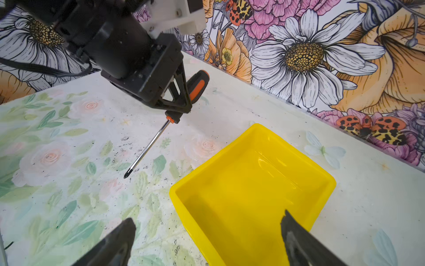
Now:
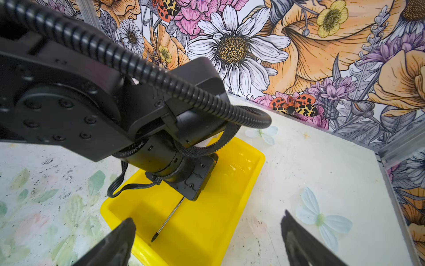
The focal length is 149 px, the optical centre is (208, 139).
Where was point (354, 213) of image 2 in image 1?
out of view
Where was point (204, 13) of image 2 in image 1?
[279, 18]
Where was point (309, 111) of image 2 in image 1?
[392, 138]
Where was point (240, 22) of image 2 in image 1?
[320, 28]
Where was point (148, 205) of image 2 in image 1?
[201, 198]
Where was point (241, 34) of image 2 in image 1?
[319, 41]
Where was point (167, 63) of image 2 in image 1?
[227, 65]
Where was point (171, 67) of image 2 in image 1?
[230, 69]
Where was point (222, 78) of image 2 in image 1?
[283, 86]
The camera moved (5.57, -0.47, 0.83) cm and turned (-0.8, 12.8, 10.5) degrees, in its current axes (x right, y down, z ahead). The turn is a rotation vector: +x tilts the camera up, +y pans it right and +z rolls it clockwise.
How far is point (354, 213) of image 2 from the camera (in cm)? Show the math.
Same point in image 1: out of view, so can't triangulate
Estimated depth ≈ 33.0 cm
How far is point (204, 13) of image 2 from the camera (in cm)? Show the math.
Same point in image 1: (279, 18)
Lens distortion: small, but non-square pixels can throw off triangulation
Estimated depth ≈ 46.1 cm
